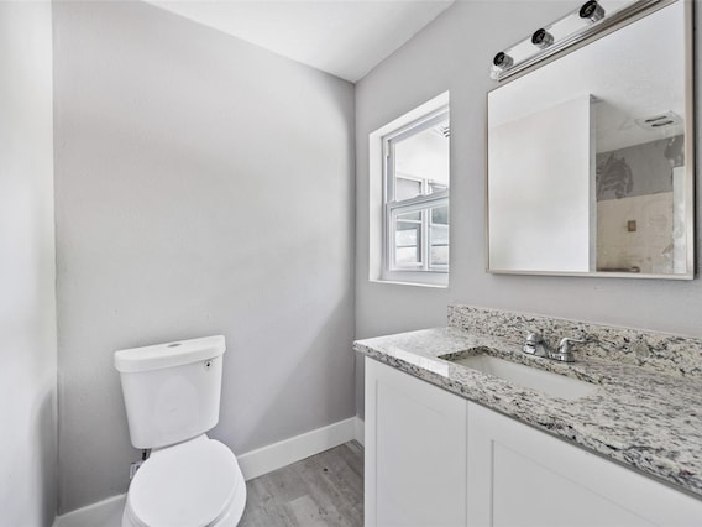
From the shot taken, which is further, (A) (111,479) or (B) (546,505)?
(A) (111,479)

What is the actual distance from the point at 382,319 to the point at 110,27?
1933 millimetres

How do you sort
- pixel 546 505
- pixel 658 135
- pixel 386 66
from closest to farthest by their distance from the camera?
pixel 546 505, pixel 658 135, pixel 386 66

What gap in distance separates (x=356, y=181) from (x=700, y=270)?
5.55 feet

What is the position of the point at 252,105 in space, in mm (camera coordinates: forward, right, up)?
(1773, -542, 867)

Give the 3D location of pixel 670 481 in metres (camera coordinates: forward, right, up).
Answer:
(0.51, 0.50, -0.34)

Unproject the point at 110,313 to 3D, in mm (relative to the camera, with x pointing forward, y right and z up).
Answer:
(1403, -1054, -220)

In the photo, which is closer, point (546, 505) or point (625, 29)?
point (546, 505)

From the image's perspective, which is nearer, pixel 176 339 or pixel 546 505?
pixel 546 505

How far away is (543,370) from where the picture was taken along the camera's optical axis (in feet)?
3.34

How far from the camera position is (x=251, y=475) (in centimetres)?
176

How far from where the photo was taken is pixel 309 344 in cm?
198

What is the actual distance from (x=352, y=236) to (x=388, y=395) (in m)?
1.26

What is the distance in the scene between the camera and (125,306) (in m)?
1.44

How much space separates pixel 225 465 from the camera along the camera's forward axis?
1.19 meters

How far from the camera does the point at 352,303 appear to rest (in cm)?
218

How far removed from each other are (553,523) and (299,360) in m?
1.47

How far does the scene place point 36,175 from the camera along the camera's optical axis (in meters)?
1.13

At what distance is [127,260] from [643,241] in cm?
191

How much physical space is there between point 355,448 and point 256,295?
3.83ft

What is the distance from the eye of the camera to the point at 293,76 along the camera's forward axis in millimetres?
1907

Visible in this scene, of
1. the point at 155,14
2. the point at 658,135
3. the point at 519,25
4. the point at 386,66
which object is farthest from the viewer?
the point at 386,66

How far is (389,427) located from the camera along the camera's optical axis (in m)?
1.08
